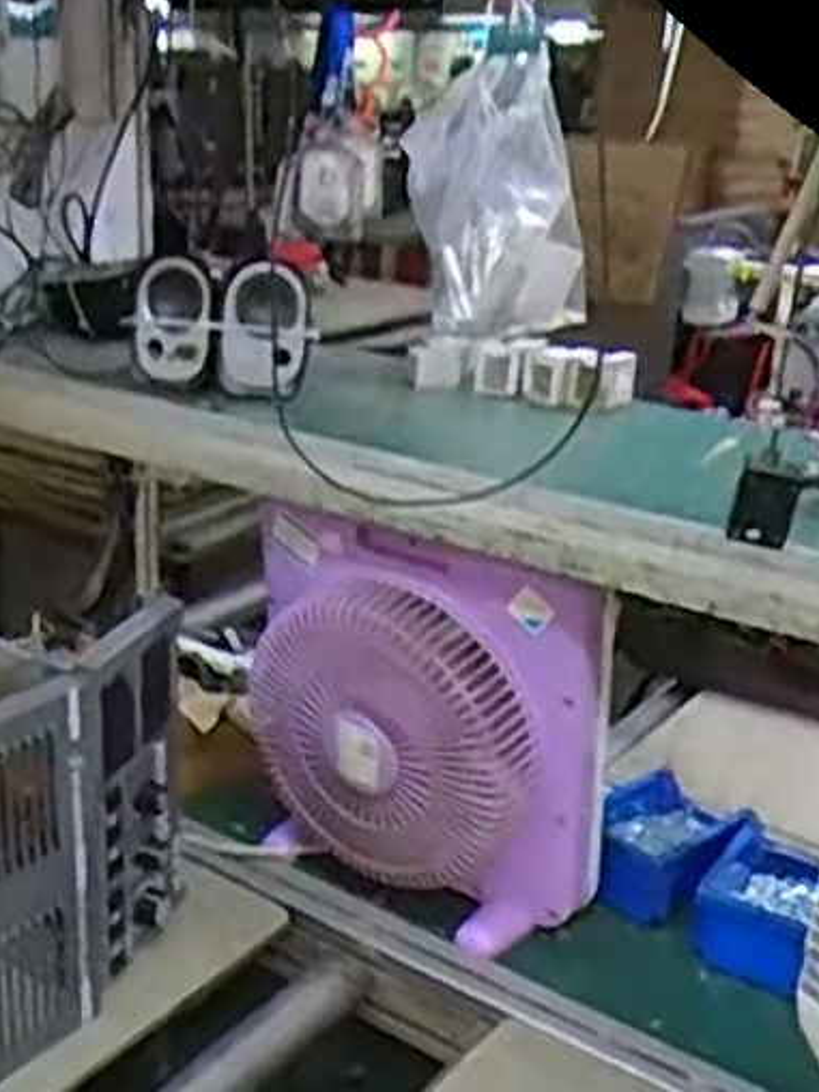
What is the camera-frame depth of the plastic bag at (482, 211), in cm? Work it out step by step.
Edge pixels: (489, 55), (539, 331)
Real span parallel to the image plane: about 25.4 cm
Span in pixels = sqrt((539 - 489)^2 + (331 - 55)^2) = 280 px
Focal length: about 1330 px
Distance from the camera = focal length * real span / span in pixels = 1330 * 25.4 / 280 = 120.7 cm
